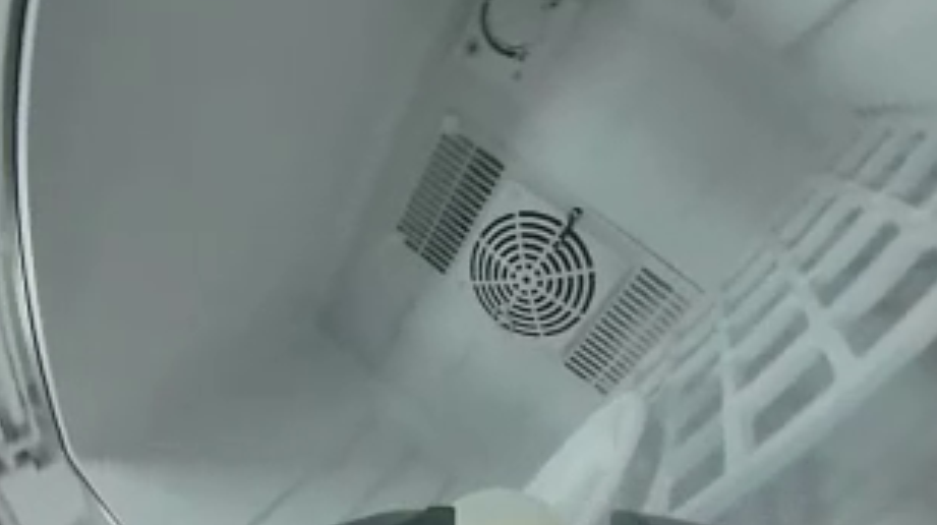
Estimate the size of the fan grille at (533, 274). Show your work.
Actual size: about 8.1 cm
Endpoints: (517, 210), (549, 337)
Apparent size = sqrt((549 - 517)^2 + (337 - 210)^2) = 131 px
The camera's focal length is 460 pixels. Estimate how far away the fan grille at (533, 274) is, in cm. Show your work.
Distance from the camera = focal length * actual size / apparent size = 460 * 8.1 / 131 = 28.4 cm
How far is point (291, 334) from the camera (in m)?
0.34
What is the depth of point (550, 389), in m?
0.31
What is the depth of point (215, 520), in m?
0.22
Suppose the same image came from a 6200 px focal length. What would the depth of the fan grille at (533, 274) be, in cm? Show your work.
Distance from the camera = focal length * actual size / apparent size = 6200 * 8.1 / 131 = 383.4 cm
